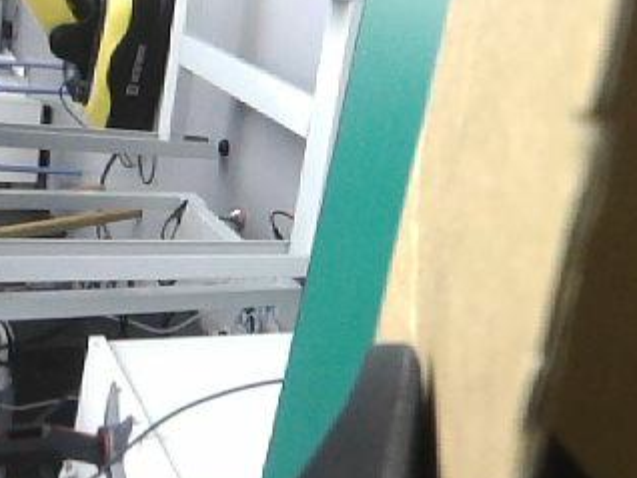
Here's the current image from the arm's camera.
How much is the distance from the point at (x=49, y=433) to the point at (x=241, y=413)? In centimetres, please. 27.1 centimetres.
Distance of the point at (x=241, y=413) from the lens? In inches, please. 60.4 inches.
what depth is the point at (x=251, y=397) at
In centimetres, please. 159.1 centimetres.
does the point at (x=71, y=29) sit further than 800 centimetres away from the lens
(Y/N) N.
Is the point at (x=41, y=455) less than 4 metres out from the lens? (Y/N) Y.
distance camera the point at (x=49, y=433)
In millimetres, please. 1512 millimetres.
